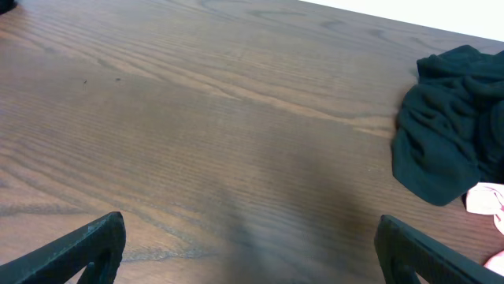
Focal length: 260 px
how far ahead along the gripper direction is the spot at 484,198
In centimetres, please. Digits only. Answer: 12.5
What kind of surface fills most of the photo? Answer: It is a brown tabletop with a wood-grain look.
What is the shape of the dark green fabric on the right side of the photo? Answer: It is an irregular, crumpled shape with folds.
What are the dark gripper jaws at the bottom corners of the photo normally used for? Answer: Gripping and picking up objects
